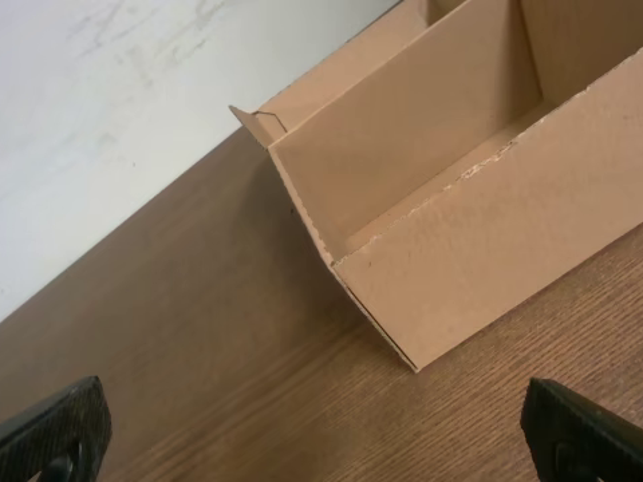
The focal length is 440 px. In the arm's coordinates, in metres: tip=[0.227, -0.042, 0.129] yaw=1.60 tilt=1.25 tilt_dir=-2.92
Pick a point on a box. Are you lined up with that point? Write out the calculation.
Box: pixel (505, 125)
Where the gripper would land, going straight down: below the image
Error right in the image ≈ 0.079 m
Error up in the image ≈ 0.252 m
Image right, in the arm's axes = (cos(yaw), sin(yaw)) = (cos(1.60), sin(1.60)) = (-0.029, 1.000)
Image up, in the arm's axes = (-sin(yaw), cos(yaw)) = (-1.000, -0.029)
Move = error right * image right + error up * image up = 0.079 * (-0.029, 1.000) + 0.252 * (-1.000, -0.029) = (-0.254, 0.072) m
New position = tip + move = (0.227, -0.042) + (-0.254, 0.072) = (-0.027, 0.030) m
Length of the move = sqrt((-0.254)^2 + 0.072^2) = 0.264 m
Lined up (within 0.02 m)? 0.264 >= 0.02, so no
